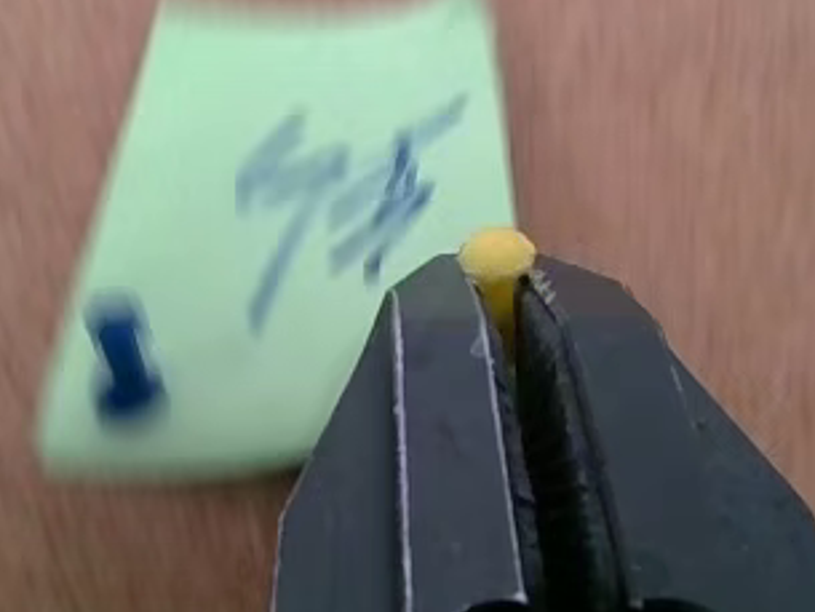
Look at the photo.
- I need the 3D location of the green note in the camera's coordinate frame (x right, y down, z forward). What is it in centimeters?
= (-0.7, -1.2, 14.4)
